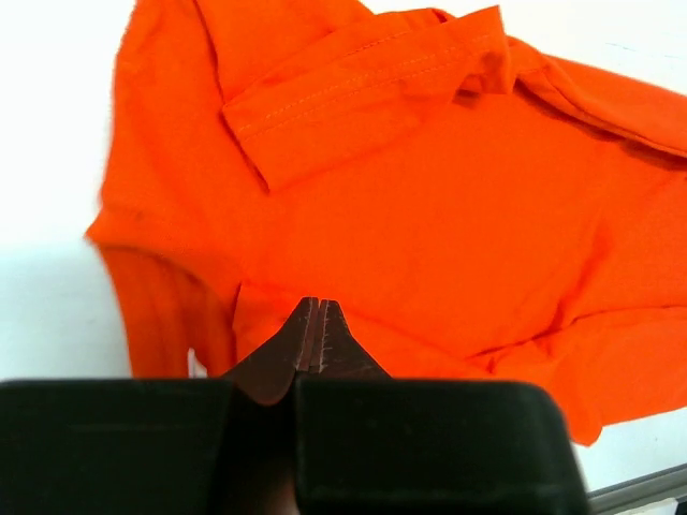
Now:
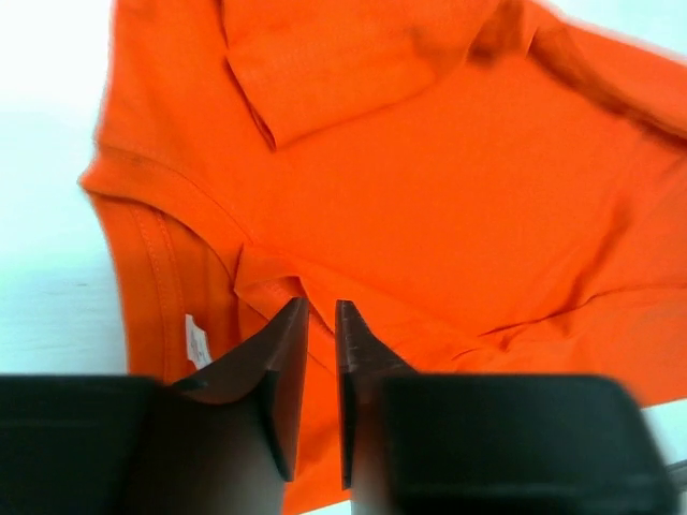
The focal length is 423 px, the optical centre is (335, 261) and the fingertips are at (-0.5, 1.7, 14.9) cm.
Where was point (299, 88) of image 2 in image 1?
[291, 137]
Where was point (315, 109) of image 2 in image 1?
[306, 156]
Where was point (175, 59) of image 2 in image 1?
[174, 117]
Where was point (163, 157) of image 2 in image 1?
[164, 210]
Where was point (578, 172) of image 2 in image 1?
[562, 198]
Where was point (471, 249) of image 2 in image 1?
[459, 277]
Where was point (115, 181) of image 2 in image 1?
[119, 234]
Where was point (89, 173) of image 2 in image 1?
[95, 227]
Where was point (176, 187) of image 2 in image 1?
[176, 235]
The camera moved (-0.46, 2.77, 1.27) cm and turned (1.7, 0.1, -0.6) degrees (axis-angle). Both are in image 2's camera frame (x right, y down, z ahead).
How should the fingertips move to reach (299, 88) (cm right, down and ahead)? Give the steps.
In image 1: (291, 137)
Lens distortion: small
Without the rotation = (291, 137) rotated by (-1.7, -0.1, 0.6) degrees = (292, 150)
Parallax in y = 150 - 88 = 62 px
Pixels from centre = 150 - 261 = -111 px
Depth = (focal length * move down - pixels from centre * move ahead) / parallax = (423 * 2.77 - (-111) * 1.27) / 62 = (1171.71 - (-140.97)) / 62 = 1312.68 / 62 = 21.2 cm
Right of the camera = (x - centre x) * depth / focal length = (299 - 335) * 21.2 / 423 = -1.8 cm
Down from the camera = (y - centre y) * depth / focal length = (88 - 261) * 21.2 / 423 = -8.7 cm
Offset = (right, down, depth) - fingertips = (-1.8, -8.7, 21.2) - (-0.5, 1.7, 14.9) = (-1.3, -10.4, 6.3) cm
Between the fingers? no
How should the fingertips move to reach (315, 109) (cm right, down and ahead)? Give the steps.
In image 1: (306, 156)
Lens distortion: small
Without the rotation = (306, 156) rotated by (-1.7, -0.1, 0.6) degrees = (306, 169)
Parallax in y = 169 - 109 = 60 px
Pixels from centre = 169 - 261 = -92 px
Depth = (focal length * move down - pixels from centre * move ahead) / parallax = (423 * 2.77 - (-92) * 1.27) / 60 = (1171.71 - (-116.84)) / 60 = 1288.55 / 60 = 21.5 cm
Right of the camera = (x - centre x) * depth / focal length = (315 - 335) * 21.5 / 423 = -1.0 cm
Down from the camera = (y - centre y) * depth / focal length = (109 - 261) * 21.5 / 423 = -7.7 cm
Offset = (right, down, depth) - fingertips = (-1.0, -7.7, 21.5) - (-0.5, 1.7, 14.9) = (-0.5, -9.4, 6.6) cm
Between the fingers? no
